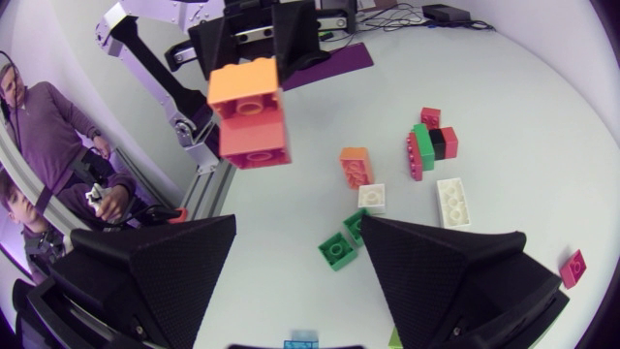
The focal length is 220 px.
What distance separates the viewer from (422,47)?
1.699ft

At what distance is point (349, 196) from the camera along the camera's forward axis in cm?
29.4

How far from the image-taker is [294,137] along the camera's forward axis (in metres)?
0.446

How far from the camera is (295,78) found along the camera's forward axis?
26.56 inches

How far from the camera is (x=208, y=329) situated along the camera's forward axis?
21.9cm

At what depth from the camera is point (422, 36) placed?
58.1 centimetres

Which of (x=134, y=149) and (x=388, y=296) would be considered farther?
(x=134, y=149)

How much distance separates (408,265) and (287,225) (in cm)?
24.6

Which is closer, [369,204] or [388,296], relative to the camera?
[388,296]

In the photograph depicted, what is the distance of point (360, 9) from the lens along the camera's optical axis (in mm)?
1685

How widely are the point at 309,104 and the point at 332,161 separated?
0.217 metres

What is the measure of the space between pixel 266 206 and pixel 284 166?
8.5cm

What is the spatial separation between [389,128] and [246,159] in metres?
0.301

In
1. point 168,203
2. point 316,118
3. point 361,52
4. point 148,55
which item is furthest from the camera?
point 168,203

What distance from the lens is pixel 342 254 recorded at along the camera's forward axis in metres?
0.227

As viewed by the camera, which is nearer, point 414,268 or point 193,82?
point 414,268

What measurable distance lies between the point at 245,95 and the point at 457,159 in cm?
29.4

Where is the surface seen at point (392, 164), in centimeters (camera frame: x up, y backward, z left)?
(-0.1, -29.9, -13.1)

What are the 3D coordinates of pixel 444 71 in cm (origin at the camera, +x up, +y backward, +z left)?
(21.5, -40.2, -33.1)

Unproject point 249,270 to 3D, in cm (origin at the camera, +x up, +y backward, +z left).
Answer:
(-14.7, -27.0, 7.2)

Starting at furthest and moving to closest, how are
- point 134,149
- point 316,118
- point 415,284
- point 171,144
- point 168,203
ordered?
point 168,203, point 171,144, point 134,149, point 316,118, point 415,284

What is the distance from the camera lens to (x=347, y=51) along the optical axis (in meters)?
0.681

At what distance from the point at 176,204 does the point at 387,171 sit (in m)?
1.587
